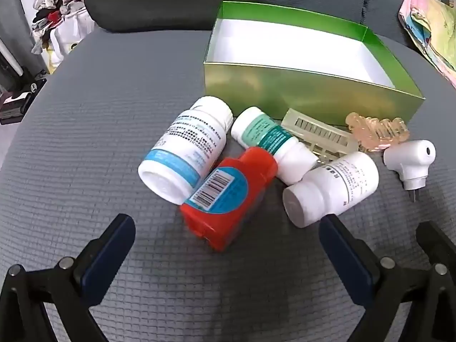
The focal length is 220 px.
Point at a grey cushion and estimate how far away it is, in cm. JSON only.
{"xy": [265, 311], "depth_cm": 13.3}
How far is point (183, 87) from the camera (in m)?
0.268
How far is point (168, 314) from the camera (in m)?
0.127
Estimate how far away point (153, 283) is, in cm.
14.1
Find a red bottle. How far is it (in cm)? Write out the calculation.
Pixel: (217, 206)
Edge pixels: (209, 175), (250, 208)
Size in pixels = √((250 - 209)² + (208 - 175)²) = 53 px
Real size ≈ 3.6 cm
Depth = focal length × real size / size in pixels = 220 × 3.6 / 53 = 14.9 cm
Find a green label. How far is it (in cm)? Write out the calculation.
Pixel: (263, 133)
Edge pixels: (249, 124), (279, 148)
Size in pixels = √((279 - 249)² + (148 - 124)²) = 38 px
Real size ≈ 3.4 cm
Depth = focal length × real size / size in pixels = 220 × 3.4 / 38 = 19.7 cm
